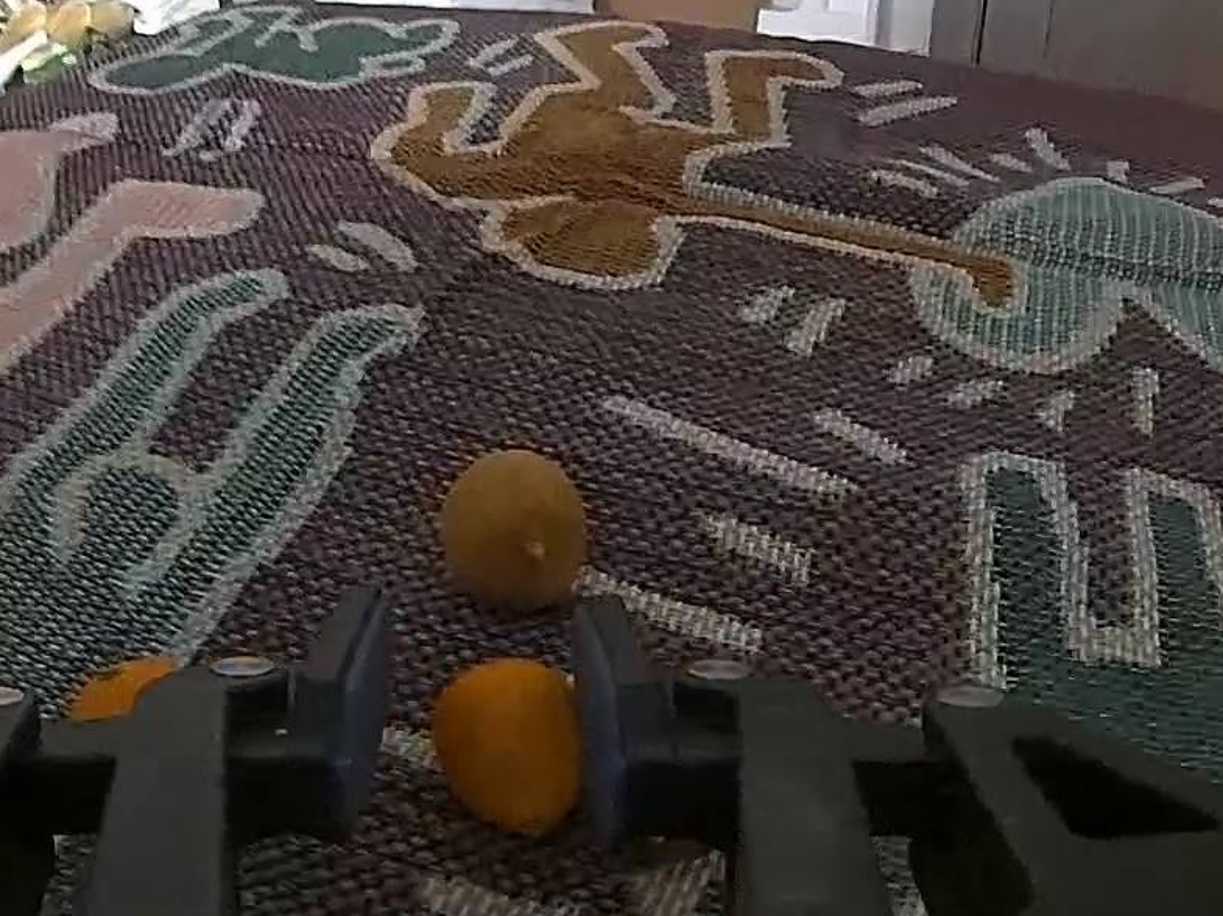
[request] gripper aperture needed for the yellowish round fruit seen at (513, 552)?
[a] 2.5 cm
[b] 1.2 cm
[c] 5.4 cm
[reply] a
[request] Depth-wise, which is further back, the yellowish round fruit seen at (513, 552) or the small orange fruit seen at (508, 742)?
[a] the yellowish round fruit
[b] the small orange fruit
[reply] a
